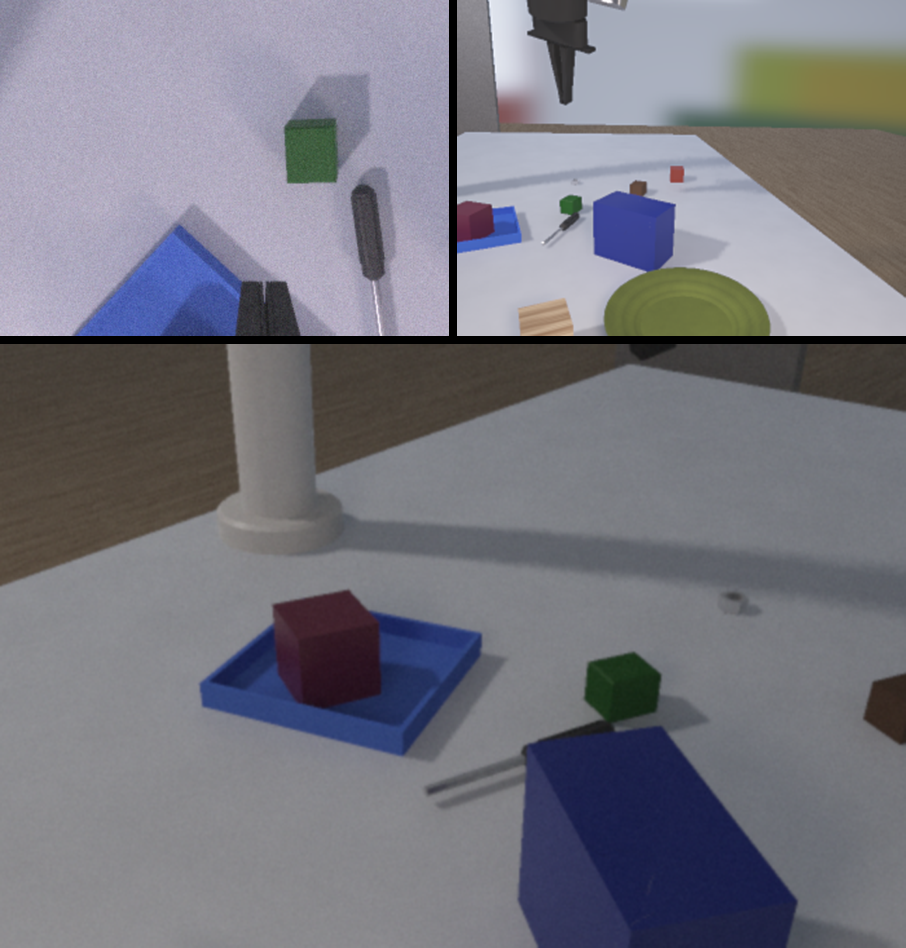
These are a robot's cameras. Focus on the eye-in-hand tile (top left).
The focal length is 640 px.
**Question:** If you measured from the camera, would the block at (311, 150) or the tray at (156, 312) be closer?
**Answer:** block

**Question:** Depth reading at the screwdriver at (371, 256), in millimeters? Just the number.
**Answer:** 331

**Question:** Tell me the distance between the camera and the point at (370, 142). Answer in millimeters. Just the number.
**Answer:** 330

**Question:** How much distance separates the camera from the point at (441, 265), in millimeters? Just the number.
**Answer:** 337

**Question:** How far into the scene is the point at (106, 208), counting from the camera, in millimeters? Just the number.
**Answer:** 370

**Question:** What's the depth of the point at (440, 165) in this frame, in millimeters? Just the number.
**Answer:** 325

